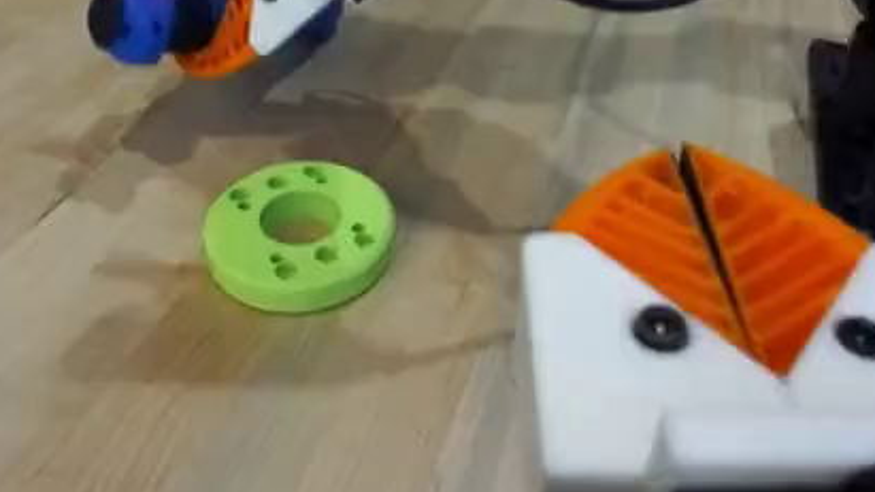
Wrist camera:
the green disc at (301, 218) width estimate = 3.4 in
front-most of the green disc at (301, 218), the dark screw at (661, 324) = the dark screw
